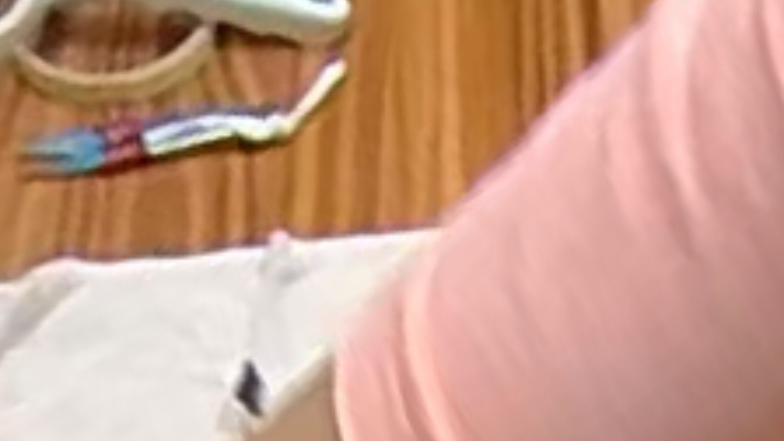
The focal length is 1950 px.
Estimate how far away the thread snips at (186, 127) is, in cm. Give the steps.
Edge pixels: (24, 163), (346, 78)
Physical size ≈ 13.3 cm
Size in pixels = √((346 - 24)² + (163 - 78)²) = 333 px
Depth = focal length · physical size / size in pixels = 1950 · 13.3 / 333 = 77.9 cm
